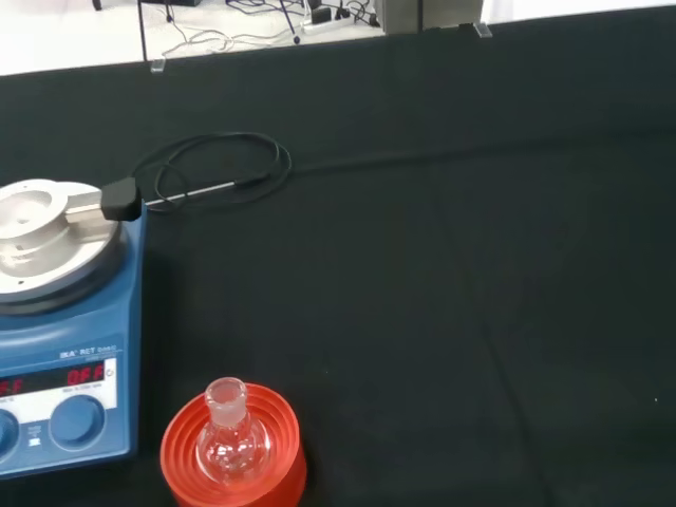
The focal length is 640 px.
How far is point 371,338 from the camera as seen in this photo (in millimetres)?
558

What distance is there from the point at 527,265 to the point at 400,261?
119 mm

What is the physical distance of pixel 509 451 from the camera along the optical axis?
18.73 inches

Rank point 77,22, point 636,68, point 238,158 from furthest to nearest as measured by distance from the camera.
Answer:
point 77,22 → point 636,68 → point 238,158

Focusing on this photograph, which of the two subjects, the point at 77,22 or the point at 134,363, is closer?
the point at 134,363

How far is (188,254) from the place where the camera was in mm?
651

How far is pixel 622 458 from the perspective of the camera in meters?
0.467

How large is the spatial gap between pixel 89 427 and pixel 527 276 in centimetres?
39.3

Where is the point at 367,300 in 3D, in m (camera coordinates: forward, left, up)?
(0.591, -0.024, -0.042)

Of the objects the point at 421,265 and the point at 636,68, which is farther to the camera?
the point at 636,68

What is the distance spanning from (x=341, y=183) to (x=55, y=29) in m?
2.489

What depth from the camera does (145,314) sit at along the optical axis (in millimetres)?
595

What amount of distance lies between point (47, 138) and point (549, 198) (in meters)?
0.614

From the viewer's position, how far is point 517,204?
67.9cm

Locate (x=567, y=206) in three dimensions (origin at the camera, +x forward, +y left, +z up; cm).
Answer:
(67.2, -23.5, 5.0)

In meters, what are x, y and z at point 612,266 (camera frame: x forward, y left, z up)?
(0.606, -0.252, -0.011)

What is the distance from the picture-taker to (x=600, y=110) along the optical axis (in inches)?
31.49

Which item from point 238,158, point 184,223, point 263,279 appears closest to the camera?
point 263,279

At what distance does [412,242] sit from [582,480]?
0.273 m

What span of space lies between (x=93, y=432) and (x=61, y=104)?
1.874ft

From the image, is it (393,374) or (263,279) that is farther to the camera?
(263,279)

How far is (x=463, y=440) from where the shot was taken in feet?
1.586

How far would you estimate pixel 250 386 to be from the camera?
470mm
